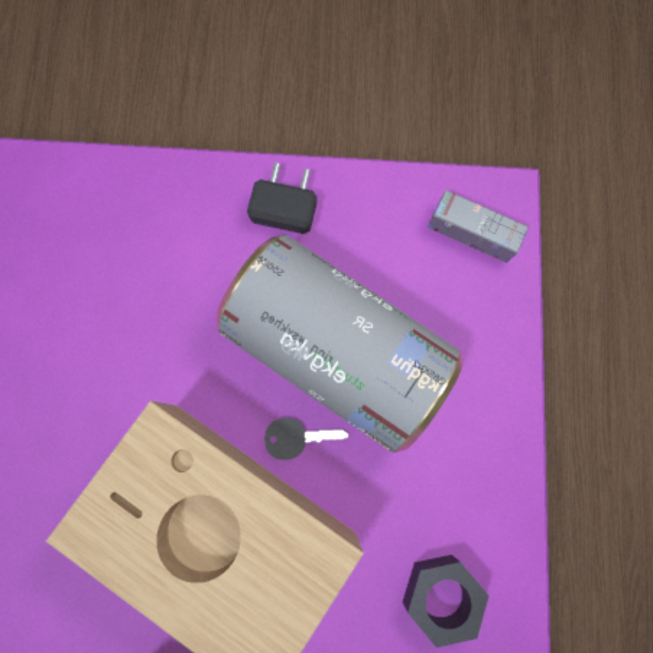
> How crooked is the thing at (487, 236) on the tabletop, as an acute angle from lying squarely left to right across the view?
~25°
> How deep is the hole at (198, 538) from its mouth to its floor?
~2.2 cm
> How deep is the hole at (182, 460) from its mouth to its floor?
~0.7 cm
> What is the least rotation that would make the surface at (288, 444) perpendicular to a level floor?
~90°
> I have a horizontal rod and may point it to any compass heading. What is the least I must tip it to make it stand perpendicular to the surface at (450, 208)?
~90°
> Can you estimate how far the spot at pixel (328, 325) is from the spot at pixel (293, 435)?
~8.5 cm
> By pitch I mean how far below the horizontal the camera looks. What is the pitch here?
~80°
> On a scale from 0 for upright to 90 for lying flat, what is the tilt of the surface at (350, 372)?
~66°
